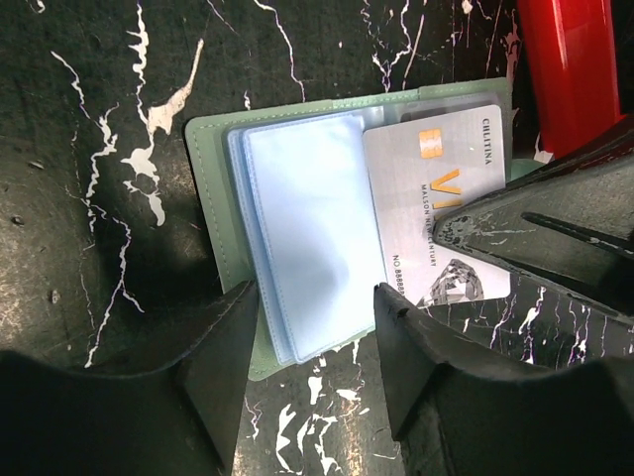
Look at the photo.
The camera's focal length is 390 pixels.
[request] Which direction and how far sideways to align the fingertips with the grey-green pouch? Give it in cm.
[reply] 3.8 cm left.
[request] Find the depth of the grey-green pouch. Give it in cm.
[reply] Approximately 13.6 cm.
